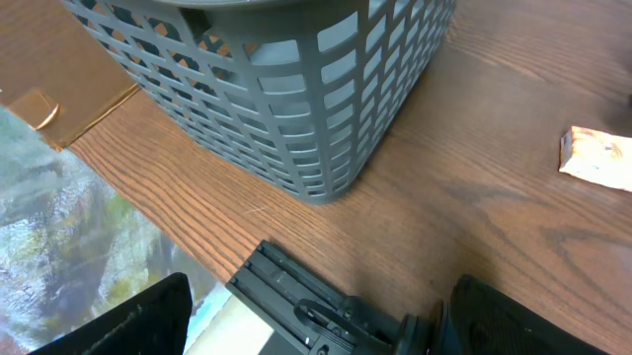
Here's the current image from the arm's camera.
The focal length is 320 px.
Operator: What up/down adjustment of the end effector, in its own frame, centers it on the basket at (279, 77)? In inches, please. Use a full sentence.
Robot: In the wrist camera image, the vertical offset of the basket from the gripper's pointing line is 1.8in up.
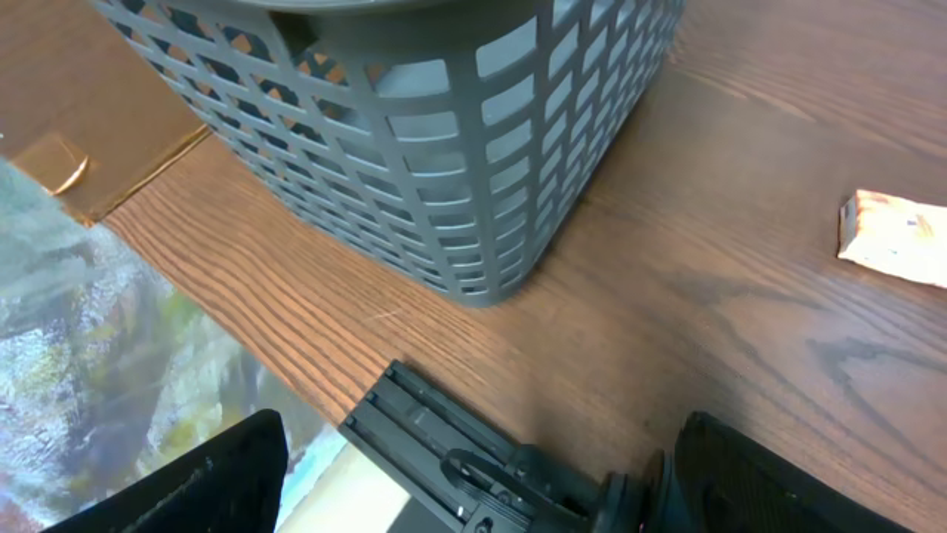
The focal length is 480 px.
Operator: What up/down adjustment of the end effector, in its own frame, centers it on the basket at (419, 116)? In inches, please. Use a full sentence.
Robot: In the wrist camera image, the vertical offset of the basket from the gripper's pointing line is 1.8in up.
